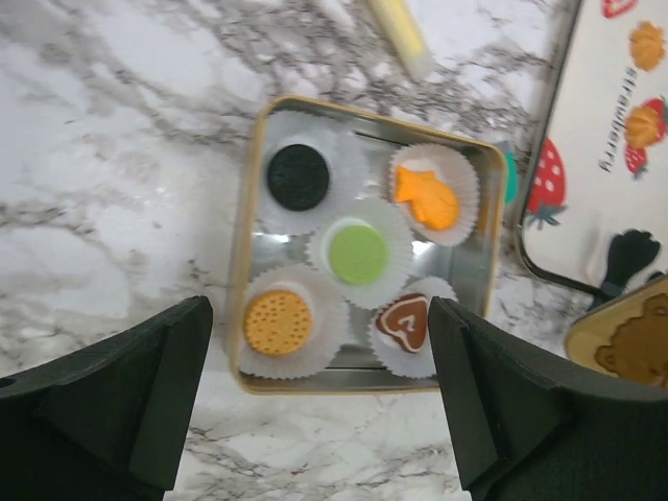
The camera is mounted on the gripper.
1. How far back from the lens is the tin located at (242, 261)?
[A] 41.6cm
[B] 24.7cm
B
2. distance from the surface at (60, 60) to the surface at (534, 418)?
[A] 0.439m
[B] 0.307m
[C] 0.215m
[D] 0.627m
B
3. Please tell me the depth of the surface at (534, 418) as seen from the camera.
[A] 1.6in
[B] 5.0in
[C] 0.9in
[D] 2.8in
D
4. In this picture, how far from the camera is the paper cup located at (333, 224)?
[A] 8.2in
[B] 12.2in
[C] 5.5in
B
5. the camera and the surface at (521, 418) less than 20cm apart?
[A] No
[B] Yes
B
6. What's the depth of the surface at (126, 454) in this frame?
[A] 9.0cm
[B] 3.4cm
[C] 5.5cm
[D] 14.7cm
A
